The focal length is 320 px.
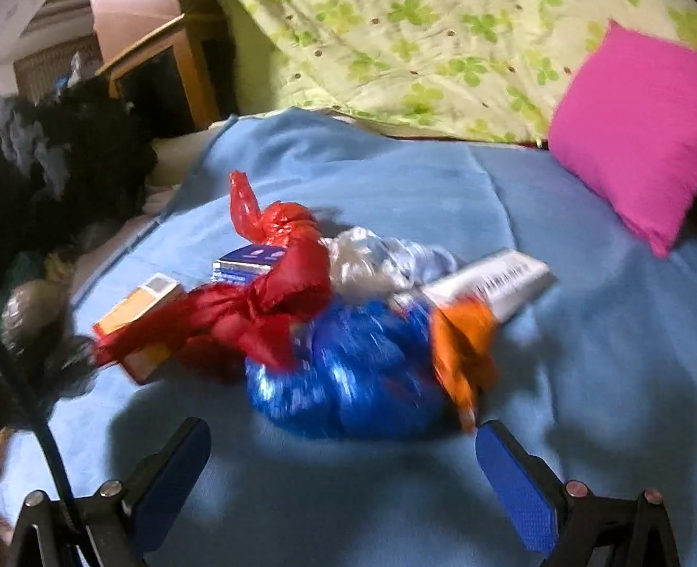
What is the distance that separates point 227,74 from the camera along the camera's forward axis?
0.815m

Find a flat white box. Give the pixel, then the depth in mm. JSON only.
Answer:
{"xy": [486, 282], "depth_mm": 197}

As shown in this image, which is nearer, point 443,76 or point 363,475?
point 363,475

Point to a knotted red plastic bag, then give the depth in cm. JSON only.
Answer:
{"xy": [273, 298], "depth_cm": 17.9}

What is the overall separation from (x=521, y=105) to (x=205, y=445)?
86.4 cm

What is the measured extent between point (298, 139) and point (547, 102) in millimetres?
622

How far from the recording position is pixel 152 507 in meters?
0.055

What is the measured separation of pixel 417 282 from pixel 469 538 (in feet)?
0.512

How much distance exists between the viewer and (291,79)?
81.2 cm

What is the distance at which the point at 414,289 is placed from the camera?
203mm

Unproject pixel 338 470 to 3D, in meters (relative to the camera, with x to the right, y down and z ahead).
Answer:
(-0.005, 0.098, 0.147)

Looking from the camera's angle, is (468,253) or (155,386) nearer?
(155,386)

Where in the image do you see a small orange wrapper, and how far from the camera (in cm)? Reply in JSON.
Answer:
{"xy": [465, 345], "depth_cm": 13.1}

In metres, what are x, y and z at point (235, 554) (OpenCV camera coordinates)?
(-0.059, 0.138, 0.113)

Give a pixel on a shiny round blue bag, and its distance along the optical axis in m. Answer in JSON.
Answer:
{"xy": [346, 381], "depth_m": 0.129}

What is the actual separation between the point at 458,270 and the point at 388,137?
1.677 feet

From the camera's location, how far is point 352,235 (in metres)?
0.227

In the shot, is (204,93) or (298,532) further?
(204,93)

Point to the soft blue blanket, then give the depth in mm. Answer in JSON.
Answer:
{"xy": [569, 220], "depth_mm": 300}

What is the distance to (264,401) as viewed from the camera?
14.3 centimetres

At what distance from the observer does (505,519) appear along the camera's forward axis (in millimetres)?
109

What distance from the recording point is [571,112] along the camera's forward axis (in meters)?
0.384
